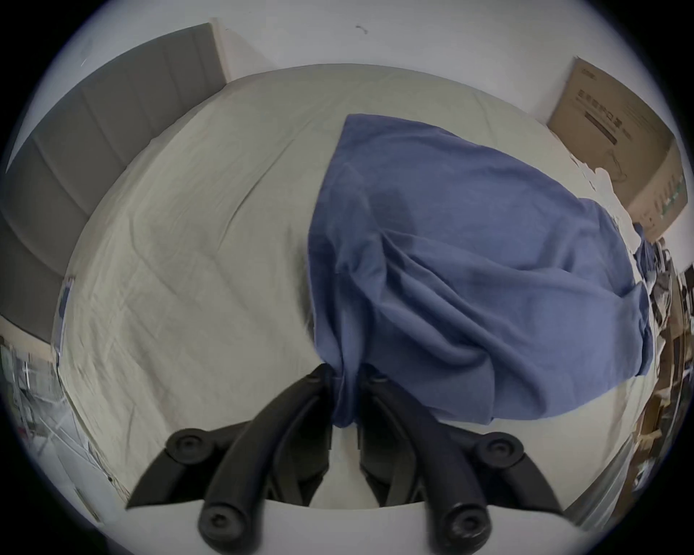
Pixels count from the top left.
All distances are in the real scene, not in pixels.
The straight-line distance between the spot at pixel x=265, y=213 and the spot at pixel x=408, y=171 is 6 in.
In the comparison between the spot at pixel x=221, y=315 and the spot at pixel x=402, y=150, the closer to the camera is the spot at pixel x=221, y=315.
The picture puts the spot at pixel x=265, y=213 at a depth of 6 in.
